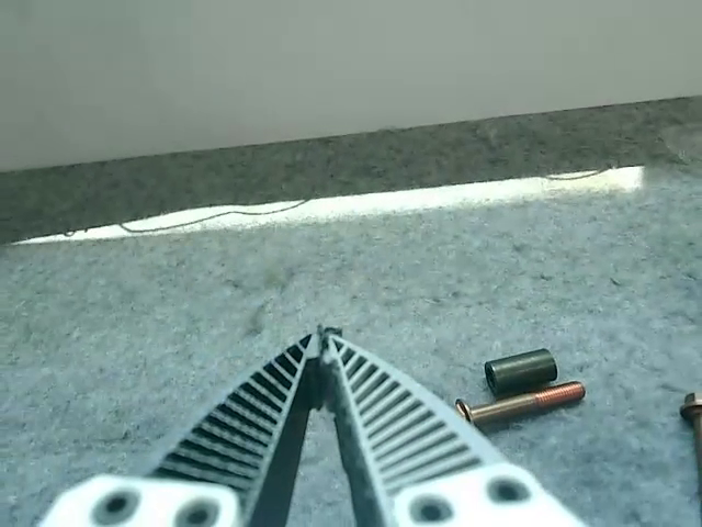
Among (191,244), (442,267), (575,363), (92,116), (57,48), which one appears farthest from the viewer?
(92,116)

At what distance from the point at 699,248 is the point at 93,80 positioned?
1.638 feet

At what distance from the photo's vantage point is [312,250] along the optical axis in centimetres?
36.8

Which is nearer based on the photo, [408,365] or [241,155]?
[408,365]

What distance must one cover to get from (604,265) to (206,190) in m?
0.322

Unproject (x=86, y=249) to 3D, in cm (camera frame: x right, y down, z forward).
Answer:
(-21.2, -1.0, 39.8)

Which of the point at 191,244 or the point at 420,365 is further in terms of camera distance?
the point at 191,244

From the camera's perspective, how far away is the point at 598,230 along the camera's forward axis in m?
0.351

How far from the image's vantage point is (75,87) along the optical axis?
44.7 cm

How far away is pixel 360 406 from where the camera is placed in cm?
10.2

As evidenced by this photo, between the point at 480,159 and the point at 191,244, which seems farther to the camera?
the point at 480,159

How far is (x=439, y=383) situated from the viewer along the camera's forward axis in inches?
10.98

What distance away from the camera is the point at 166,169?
1.536 ft

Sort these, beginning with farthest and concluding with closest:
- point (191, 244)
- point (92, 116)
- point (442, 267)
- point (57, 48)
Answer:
point (92, 116), point (57, 48), point (191, 244), point (442, 267)

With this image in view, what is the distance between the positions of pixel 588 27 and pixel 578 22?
0.034 feet

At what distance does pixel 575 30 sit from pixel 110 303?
427 mm

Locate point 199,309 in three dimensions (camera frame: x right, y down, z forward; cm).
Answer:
(-10.4, 3.2, 33.9)

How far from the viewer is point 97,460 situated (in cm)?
27.0

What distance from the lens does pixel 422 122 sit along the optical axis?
474 millimetres

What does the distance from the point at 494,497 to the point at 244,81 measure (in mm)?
434

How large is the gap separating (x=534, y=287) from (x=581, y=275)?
0.032 metres

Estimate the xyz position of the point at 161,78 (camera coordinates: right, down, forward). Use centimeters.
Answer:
(-16.9, -16.3, 44.2)

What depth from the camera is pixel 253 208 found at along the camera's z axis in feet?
1.356
